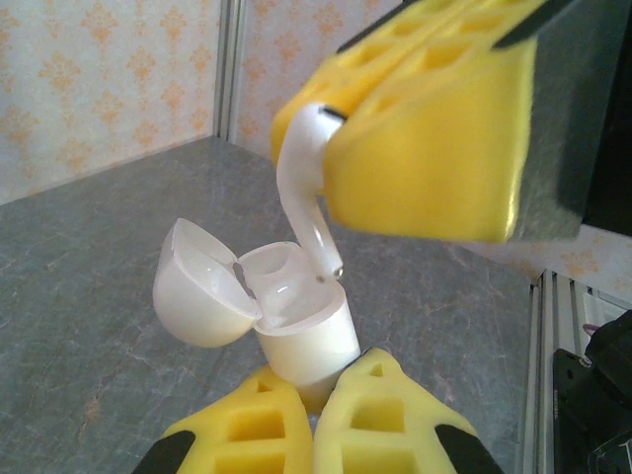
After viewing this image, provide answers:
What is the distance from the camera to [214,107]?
85.5cm

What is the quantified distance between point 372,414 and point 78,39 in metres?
0.665

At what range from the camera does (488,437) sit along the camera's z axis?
0.398 metres

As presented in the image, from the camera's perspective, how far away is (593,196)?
0.094 meters

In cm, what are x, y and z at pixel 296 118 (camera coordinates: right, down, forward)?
(-0.3, -2.1, 6.8)

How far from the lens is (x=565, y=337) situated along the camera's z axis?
555 mm

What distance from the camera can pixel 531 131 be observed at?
0.065 metres

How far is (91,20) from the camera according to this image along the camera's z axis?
1.806ft

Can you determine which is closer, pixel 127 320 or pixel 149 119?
pixel 127 320

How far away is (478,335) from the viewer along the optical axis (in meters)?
0.521

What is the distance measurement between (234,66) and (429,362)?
68.2 cm

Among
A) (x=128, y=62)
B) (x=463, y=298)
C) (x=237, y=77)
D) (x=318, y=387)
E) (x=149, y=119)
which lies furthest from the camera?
(x=237, y=77)

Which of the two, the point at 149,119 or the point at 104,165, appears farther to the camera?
the point at 149,119

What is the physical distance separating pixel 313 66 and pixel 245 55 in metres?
0.159

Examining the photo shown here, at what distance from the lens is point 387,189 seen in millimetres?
65

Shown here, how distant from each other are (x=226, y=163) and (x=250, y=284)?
0.721 metres

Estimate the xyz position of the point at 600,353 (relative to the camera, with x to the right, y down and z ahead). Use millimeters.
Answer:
(286, 114, 380)
